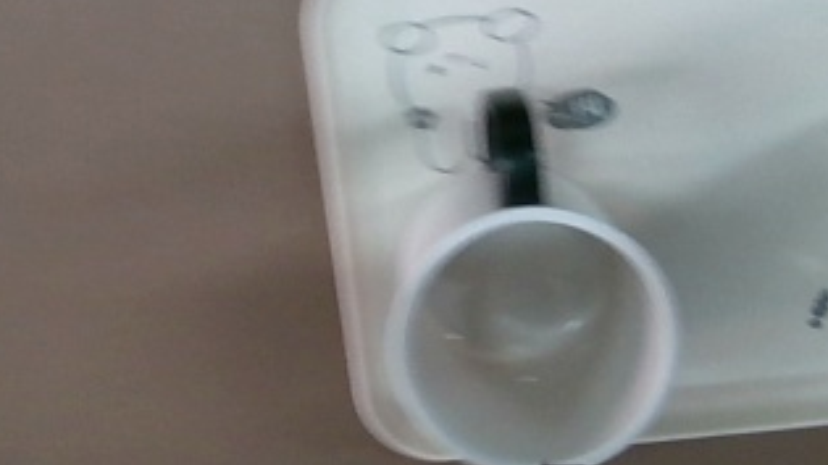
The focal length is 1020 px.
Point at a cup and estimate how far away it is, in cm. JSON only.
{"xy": [529, 321], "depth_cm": 42.4}
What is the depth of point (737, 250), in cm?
41.5
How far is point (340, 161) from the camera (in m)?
0.42
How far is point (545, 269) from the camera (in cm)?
41.7
